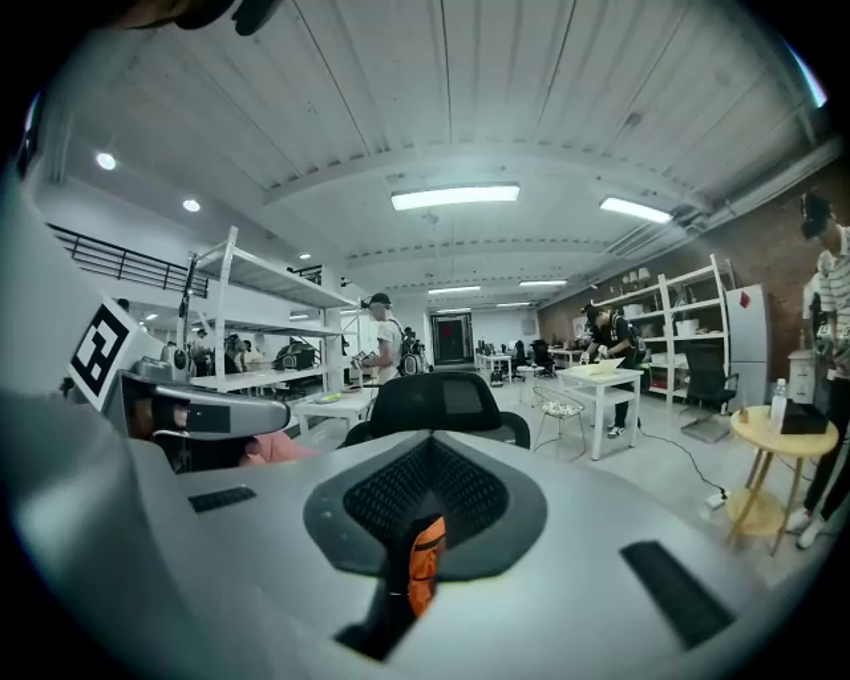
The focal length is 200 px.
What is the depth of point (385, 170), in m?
1.458
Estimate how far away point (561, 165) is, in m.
1.301
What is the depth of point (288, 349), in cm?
175.2
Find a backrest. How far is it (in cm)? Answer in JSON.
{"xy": [449, 400], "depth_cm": 54.5}
